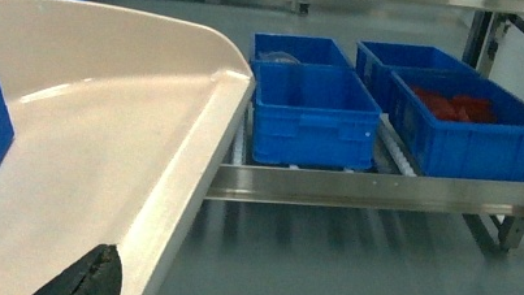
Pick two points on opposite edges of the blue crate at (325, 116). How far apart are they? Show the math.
Physical size ≈ 32.4 cm
Edge pixels: (254, 112), (378, 119)
Size in the image = sqrt((378 - 254)^2 + (119 - 112)^2) = 124 px
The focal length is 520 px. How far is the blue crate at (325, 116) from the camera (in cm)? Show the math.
Depth = focal length * physical size / size in the image = 520 * 32.4 / 124 = 135.9 cm
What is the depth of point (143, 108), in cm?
30.6
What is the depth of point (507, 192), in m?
1.373
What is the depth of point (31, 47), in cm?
31.3
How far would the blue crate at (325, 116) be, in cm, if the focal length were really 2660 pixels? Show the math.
Depth = focal length * physical size / size in the image = 2660 * 32.4 / 124 = 695.0 cm
